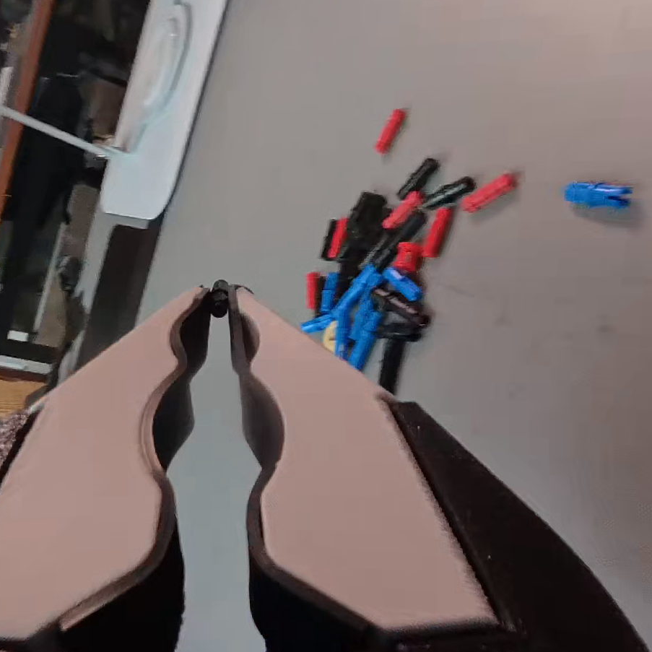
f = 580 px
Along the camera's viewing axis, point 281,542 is 7.2 cm out.
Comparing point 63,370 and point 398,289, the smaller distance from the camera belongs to point 398,289.
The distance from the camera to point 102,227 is 49.6 cm.
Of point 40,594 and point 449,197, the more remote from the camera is point 449,197.
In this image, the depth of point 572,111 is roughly 17.1 cm.
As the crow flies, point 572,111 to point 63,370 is 45.1 cm.
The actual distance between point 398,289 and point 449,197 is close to 3.3 cm.
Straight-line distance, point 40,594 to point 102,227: 48.1 cm.
